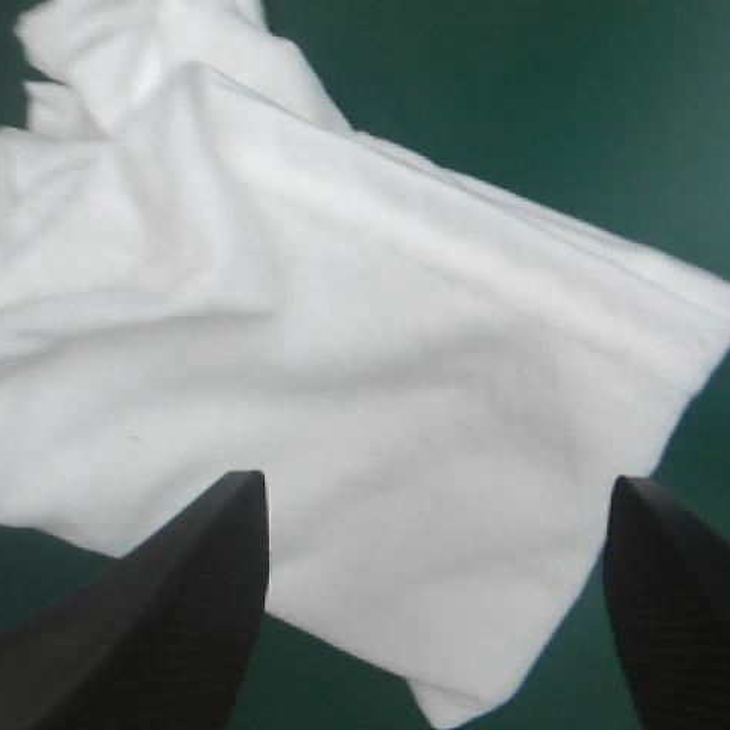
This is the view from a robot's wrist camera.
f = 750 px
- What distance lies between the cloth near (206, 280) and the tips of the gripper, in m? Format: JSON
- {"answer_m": 0.144}
